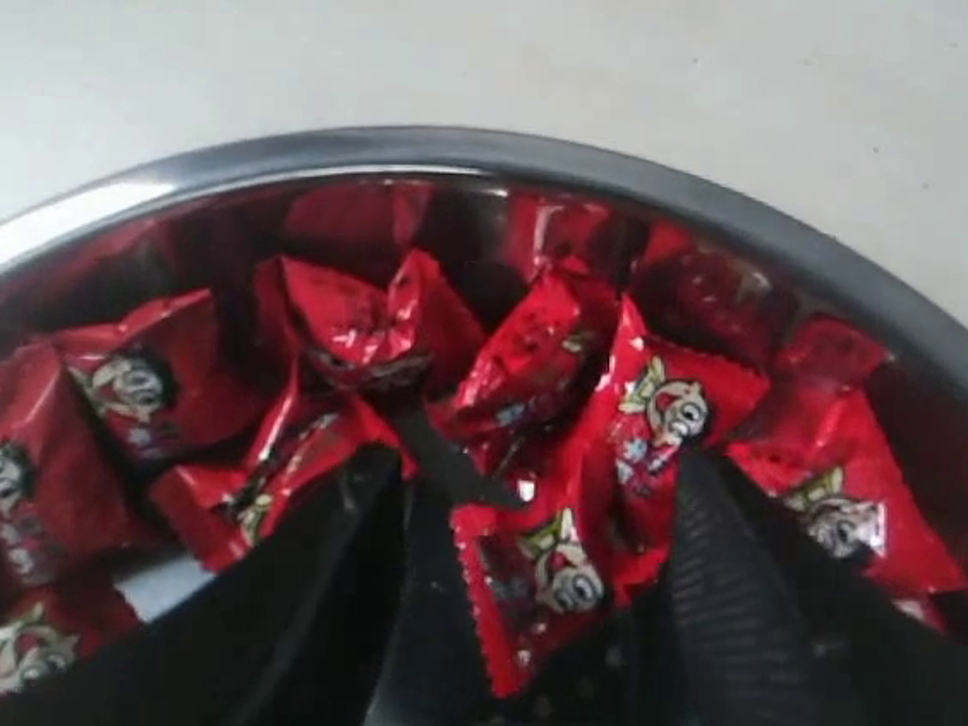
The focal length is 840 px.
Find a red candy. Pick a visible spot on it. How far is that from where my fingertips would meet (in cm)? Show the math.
Where the fingertips would meet: at (543, 503), depth ≈ 12.0 cm
Red candy: at (155, 375), depth ≈ 12.9 cm
Forward = object depth - fingertip depth = 12.9 - 12.0 = 0.9 cm
Right of the fingertips ≈ -5.9 cm
Down from the fingertips ≈ -1.7 cm
Straight-line distance = √(forward² + right² + down²) = √(0.9² + (-5.9)² + (-1.7)²) = 6.2 cm
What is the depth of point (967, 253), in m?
0.166
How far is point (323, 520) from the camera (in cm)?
9.2
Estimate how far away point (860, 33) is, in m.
0.183
